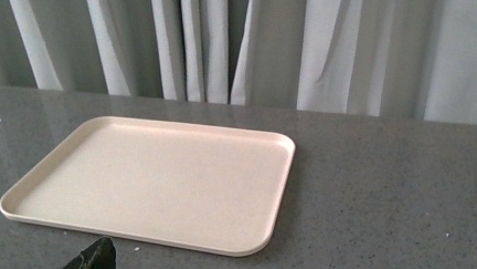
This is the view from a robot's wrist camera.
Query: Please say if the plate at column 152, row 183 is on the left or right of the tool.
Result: left
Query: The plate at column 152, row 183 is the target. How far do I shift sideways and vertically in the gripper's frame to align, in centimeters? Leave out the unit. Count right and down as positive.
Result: -13.9, 22.3
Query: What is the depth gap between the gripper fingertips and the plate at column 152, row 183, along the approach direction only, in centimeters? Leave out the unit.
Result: 35.9
